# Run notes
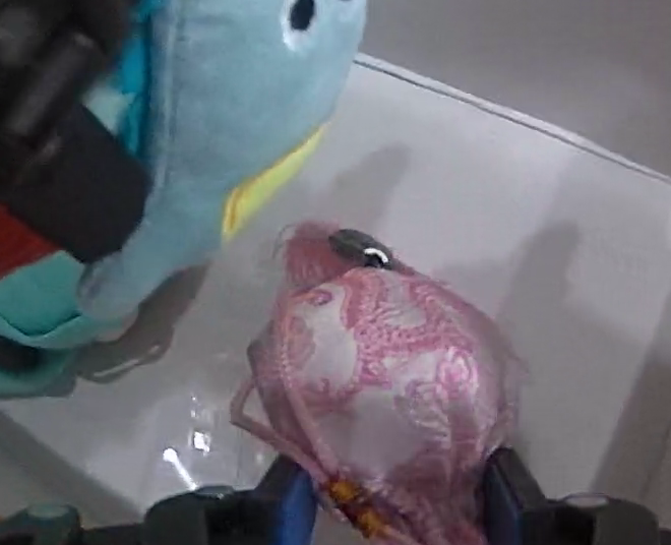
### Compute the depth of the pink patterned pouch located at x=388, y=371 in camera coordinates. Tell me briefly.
14.1 centimetres or so.

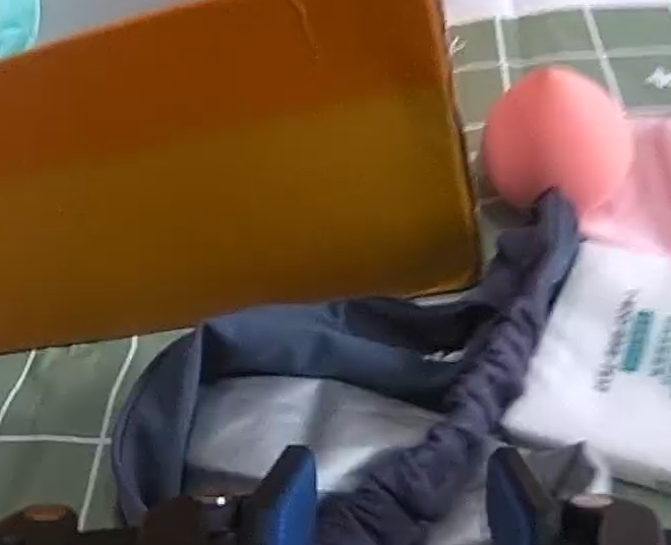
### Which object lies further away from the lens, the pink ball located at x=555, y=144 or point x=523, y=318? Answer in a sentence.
It's the pink ball located at x=555, y=144.

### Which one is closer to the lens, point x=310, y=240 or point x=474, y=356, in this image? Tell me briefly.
Point x=474, y=356, it seems.

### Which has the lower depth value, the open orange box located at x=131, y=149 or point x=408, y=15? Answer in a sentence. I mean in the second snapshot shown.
Point x=408, y=15 sits closer.

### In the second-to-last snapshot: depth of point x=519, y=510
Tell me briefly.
10.8 centimetres or so.

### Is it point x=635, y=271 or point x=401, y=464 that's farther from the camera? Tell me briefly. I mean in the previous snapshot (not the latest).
Probably point x=635, y=271.

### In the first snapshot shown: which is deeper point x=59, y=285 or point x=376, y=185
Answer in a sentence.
Point x=376, y=185 sits farther back.

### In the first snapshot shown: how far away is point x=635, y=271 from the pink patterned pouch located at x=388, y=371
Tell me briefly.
Around 14.3 centimetres.

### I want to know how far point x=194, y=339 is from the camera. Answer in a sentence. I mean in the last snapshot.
Its depth is about 19.5 centimetres.

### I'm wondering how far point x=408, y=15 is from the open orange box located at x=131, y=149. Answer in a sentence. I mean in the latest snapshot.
I get 8.4 centimetres.

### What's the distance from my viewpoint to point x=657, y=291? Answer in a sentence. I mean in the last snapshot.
The depth is 20.1 centimetres.

